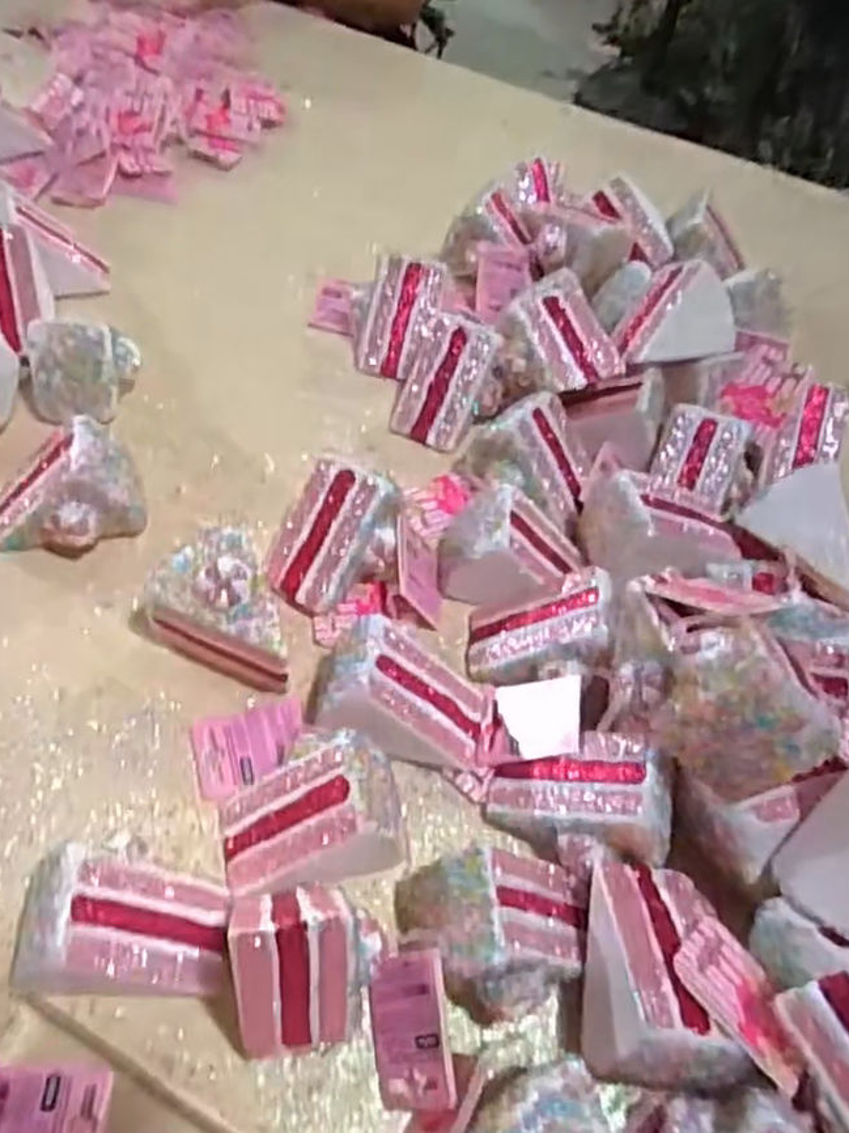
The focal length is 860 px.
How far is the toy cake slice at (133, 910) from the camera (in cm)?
37.2
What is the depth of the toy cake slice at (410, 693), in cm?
44.4
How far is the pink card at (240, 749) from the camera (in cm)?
45.5
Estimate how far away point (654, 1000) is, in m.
0.346
